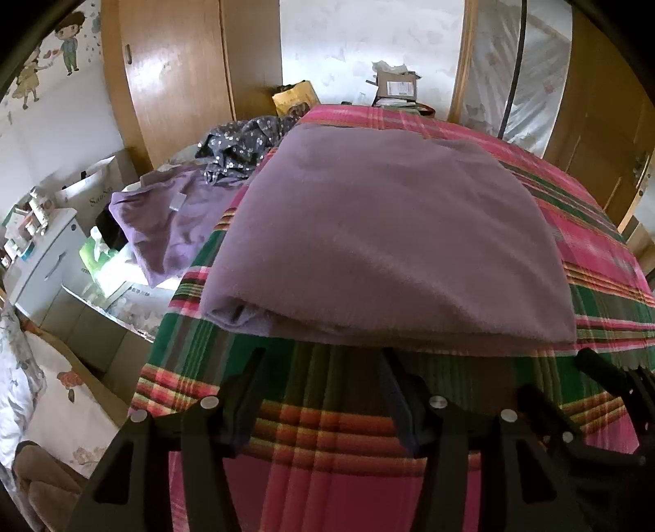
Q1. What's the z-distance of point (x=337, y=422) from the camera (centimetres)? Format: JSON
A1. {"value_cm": 10.8}

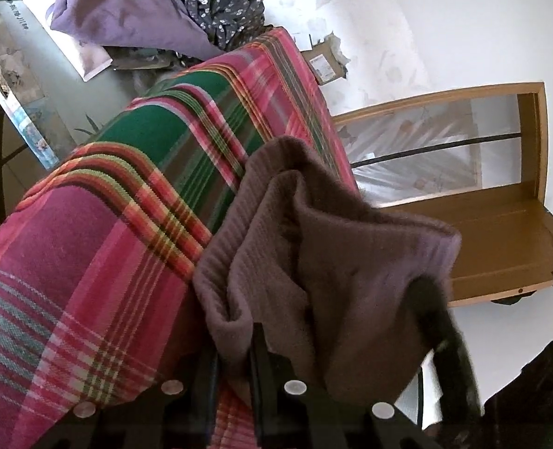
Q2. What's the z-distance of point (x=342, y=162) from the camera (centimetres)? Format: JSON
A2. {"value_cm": 61.4}

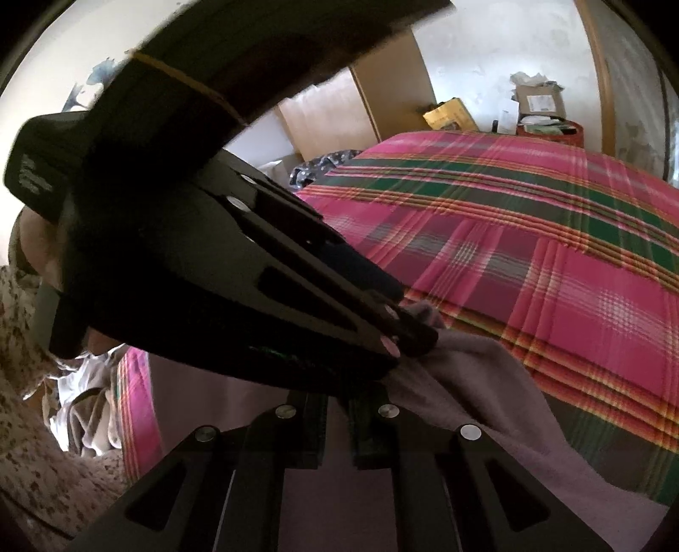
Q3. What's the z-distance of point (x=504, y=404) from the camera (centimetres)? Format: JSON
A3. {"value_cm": 10.0}

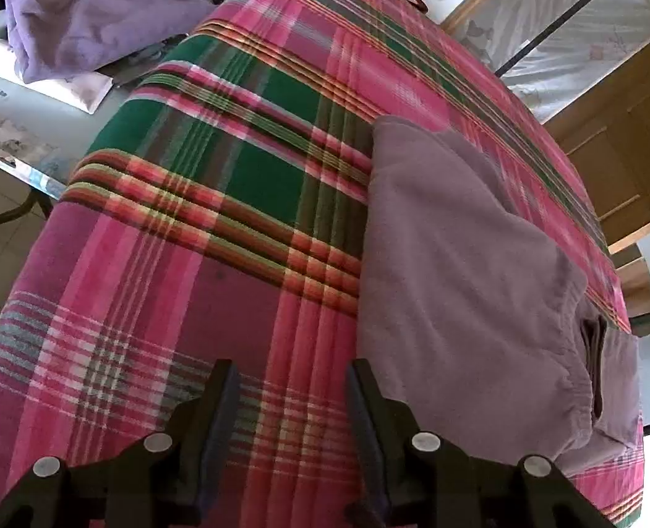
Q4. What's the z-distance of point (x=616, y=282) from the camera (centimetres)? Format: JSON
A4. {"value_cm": 55.6}

